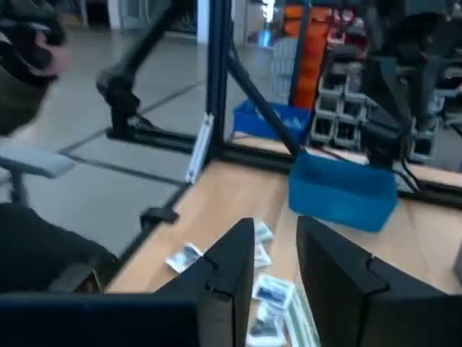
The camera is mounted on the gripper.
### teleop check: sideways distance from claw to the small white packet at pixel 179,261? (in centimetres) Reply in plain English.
The lateral shift required before the jaws line up with the small white packet at pixel 179,261 is 10.0 cm left.

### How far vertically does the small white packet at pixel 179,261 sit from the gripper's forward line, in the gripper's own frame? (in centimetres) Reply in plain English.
Looking through the wrist camera, the vertical separation between the gripper's forward line and the small white packet at pixel 179,261 is 20.8 cm down.

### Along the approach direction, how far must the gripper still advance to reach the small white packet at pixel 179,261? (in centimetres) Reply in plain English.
The fingertips would come level with the small white packet at pixel 179,261 after a forward move of 26.4 cm.

